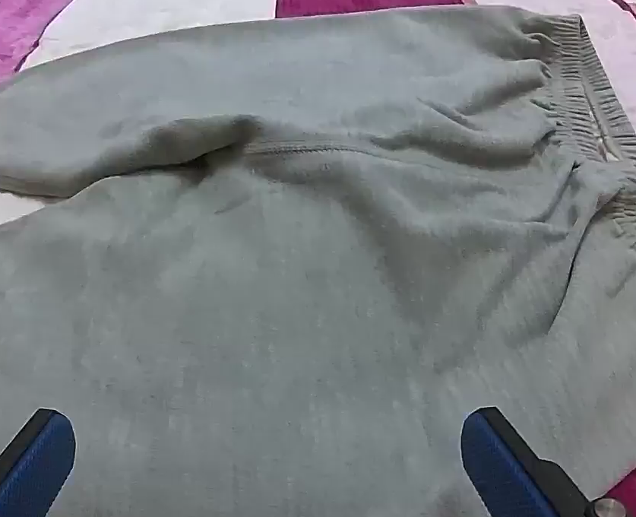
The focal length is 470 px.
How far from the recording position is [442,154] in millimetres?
216

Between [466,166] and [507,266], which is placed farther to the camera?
[466,166]

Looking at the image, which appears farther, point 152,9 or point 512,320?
point 152,9

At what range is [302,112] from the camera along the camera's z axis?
257 millimetres

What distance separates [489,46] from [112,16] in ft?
1.29

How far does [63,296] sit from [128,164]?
75mm

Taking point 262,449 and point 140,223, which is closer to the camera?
point 262,449

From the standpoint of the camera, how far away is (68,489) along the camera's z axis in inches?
5.37

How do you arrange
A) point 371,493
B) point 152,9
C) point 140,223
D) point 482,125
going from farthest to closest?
point 152,9 > point 482,125 > point 140,223 > point 371,493

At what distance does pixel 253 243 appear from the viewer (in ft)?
0.64

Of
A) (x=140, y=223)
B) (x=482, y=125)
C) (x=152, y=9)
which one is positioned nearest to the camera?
(x=140, y=223)

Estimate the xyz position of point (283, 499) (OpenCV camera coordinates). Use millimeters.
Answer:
(-10, 78, 138)

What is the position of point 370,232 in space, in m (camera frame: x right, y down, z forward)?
(0.021, -0.011, 0.190)

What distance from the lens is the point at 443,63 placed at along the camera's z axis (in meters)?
0.29

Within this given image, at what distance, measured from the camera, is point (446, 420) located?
0.15 m

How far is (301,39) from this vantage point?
32.3 cm

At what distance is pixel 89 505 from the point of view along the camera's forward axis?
0.13 m

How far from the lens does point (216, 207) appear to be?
0.680ft

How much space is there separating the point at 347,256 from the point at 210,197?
0.07 metres

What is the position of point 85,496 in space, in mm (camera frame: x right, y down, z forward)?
(-81, 85, 136)

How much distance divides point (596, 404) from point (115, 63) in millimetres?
400

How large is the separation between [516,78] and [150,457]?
292 millimetres

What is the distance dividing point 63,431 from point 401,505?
105 millimetres
